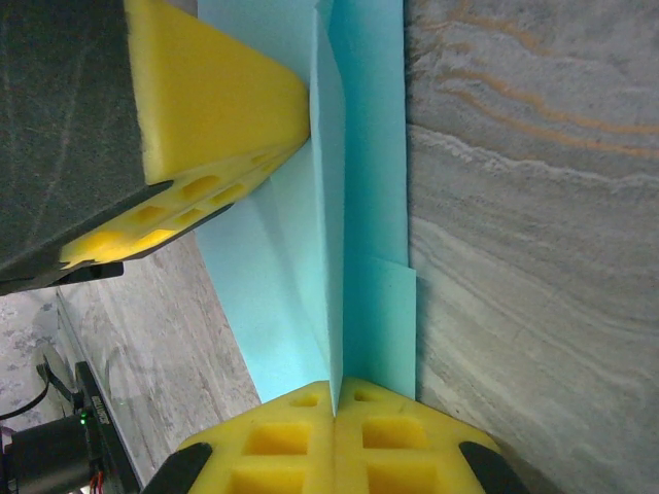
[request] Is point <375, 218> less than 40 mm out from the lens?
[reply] No
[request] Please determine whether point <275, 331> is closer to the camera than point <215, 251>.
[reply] Yes
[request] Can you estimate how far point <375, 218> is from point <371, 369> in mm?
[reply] 34 mm
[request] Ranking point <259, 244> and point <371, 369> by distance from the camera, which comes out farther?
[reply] Point <259, 244>
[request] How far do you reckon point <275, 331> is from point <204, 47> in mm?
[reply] 78 mm
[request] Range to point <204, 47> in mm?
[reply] 76 mm
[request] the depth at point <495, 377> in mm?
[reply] 69 mm
